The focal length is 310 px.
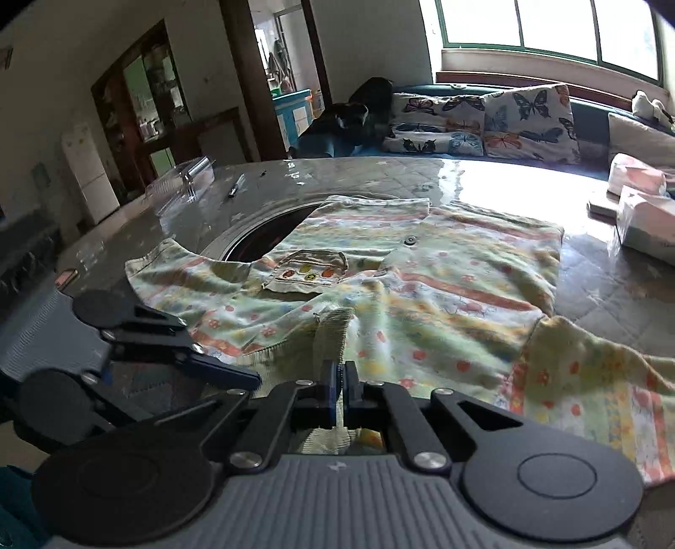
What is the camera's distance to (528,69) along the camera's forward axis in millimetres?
1607

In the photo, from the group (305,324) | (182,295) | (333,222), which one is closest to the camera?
(305,324)

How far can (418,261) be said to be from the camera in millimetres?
309

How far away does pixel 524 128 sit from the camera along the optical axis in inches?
53.02

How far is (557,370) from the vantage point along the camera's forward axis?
0.585 ft

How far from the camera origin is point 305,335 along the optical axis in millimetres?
234

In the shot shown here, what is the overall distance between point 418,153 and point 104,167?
4.546m

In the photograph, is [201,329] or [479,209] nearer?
[201,329]

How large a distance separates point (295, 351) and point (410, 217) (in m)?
0.244

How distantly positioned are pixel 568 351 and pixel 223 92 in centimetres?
310.2

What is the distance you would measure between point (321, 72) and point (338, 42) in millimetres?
286

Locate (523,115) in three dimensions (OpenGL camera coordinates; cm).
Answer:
(104.1, 99.5, -131.9)

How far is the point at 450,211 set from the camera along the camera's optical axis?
1.234 ft

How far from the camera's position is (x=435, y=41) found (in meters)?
1.660

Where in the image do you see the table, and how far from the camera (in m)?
(422,169), 0.508 m

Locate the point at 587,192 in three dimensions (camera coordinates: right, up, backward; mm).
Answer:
(413, 166, -374)

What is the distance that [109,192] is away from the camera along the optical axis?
135.62 inches

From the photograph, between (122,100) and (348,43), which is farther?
(122,100)
